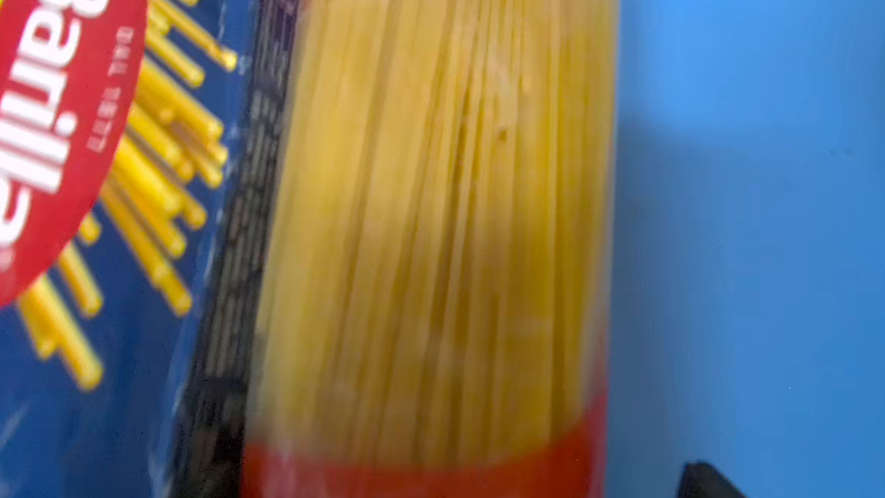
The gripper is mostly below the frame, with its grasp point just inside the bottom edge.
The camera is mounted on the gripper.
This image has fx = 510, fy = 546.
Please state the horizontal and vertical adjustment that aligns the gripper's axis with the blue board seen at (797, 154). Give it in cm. right 8.6 and up 4.0
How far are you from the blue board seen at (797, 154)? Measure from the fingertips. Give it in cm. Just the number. 10.9
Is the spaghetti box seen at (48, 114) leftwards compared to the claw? yes
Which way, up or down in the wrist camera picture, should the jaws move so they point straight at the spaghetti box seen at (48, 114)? up
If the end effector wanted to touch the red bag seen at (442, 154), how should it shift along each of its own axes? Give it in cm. left 0.1, up 4.9 and forward 3.3
